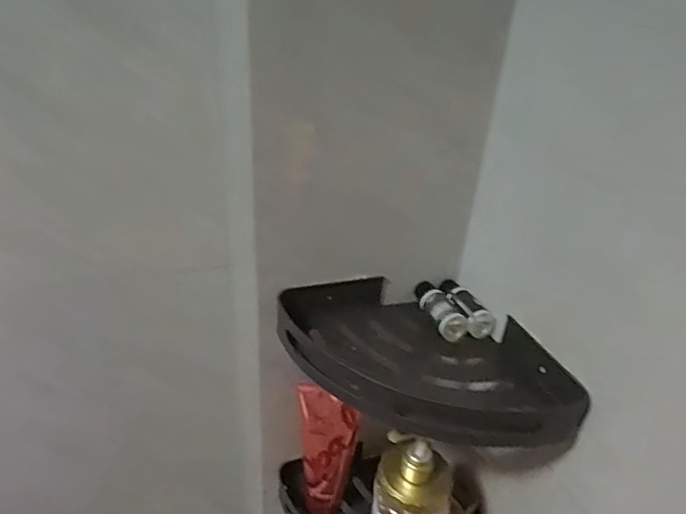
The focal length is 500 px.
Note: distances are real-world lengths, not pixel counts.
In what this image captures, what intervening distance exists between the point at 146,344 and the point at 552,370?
661 millimetres

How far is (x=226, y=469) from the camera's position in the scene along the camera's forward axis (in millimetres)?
957

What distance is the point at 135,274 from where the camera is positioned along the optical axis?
796 mm

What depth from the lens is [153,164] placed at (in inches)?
28.37

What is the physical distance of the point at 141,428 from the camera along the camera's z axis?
85.6cm

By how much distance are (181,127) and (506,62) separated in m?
0.48

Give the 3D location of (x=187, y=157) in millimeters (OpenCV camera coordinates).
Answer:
(-237, -152, 762)

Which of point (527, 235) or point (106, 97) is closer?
point (527, 235)

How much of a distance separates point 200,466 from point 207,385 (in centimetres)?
15.8

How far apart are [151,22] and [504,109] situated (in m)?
0.44

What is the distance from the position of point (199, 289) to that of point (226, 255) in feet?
0.24

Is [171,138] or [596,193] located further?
[171,138]

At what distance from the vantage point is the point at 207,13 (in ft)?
2.24

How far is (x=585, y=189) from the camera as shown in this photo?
41.8cm

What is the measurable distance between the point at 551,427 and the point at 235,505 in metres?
0.77

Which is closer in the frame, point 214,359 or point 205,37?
point 205,37

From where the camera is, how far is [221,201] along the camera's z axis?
844 mm

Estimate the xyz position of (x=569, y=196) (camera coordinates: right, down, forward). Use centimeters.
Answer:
(19.4, -5.2, 42.7)

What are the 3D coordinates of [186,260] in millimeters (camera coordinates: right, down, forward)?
(-265, 5, 843)

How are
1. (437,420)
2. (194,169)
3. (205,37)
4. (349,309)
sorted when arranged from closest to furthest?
(437,420)
(349,309)
(205,37)
(194,169)

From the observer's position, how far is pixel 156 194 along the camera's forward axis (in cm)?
75.7

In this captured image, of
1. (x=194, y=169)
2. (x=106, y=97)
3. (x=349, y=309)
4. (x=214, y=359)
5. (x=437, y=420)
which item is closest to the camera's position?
(x=437, y=420)

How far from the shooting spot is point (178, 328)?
0.87 meters
